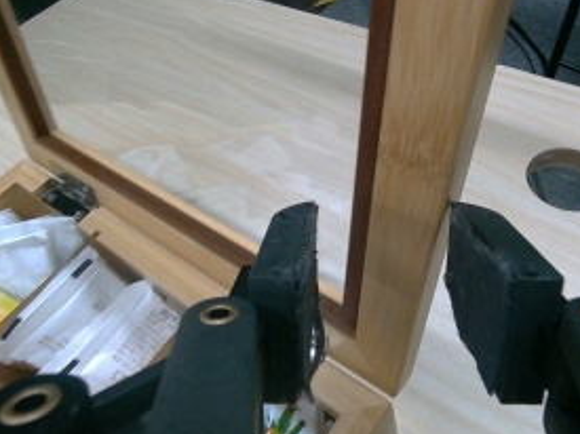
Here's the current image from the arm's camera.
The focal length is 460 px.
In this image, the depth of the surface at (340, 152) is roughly 31.7 cm.
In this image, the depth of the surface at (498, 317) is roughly 7.1 cm.
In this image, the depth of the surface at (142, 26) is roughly 46.9 cm.
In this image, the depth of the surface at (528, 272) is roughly 6.8 cm.
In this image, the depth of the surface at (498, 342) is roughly 7.1 cm.
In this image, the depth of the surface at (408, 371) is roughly 15.0 cm.
